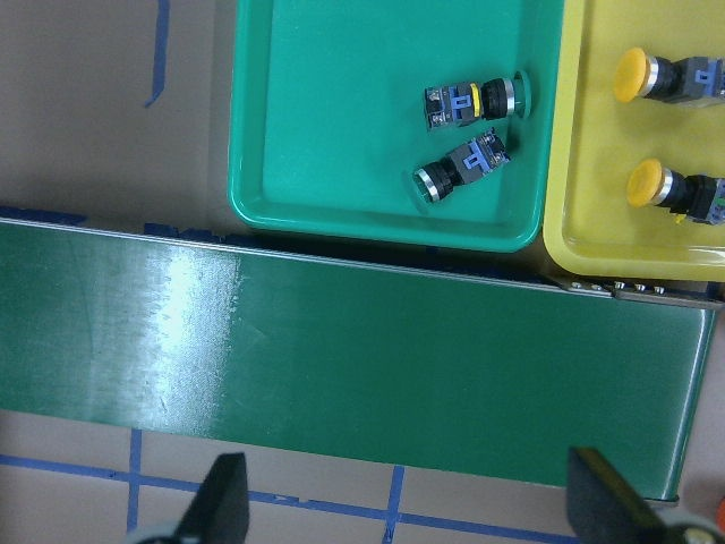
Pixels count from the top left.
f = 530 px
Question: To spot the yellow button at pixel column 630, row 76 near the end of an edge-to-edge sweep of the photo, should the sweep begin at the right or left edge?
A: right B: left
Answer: B

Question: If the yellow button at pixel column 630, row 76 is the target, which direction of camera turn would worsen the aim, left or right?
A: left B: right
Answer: A

